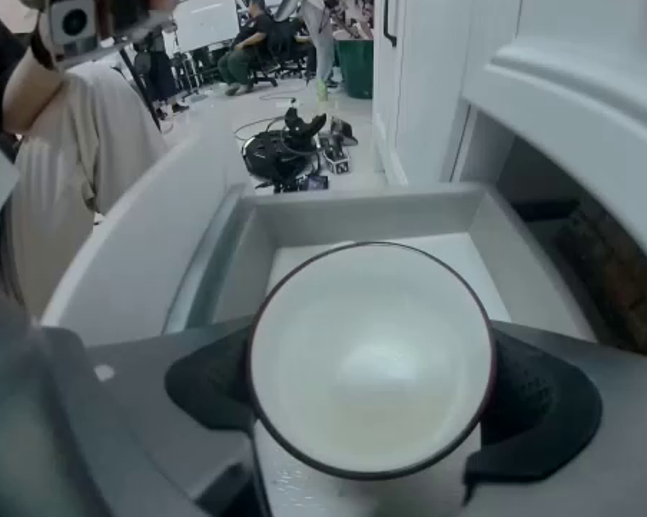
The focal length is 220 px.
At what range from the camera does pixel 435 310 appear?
0.222ft

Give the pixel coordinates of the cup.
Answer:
(371, 358)

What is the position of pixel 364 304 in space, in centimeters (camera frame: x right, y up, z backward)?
(1.4, -1.7, -7.8)

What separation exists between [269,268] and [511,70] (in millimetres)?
235

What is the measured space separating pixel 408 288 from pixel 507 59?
12.9 centimetres

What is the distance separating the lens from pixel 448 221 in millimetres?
179

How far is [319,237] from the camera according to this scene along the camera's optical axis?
20.6 cm

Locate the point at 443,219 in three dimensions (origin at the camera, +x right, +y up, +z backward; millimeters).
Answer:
(110, 34, -178)

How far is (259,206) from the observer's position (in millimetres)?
190

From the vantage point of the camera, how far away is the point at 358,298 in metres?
0.078

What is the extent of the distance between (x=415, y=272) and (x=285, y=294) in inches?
1.75

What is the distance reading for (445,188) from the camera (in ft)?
0.520

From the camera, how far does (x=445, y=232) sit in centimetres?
18.8

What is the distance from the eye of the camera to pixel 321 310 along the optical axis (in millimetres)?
77
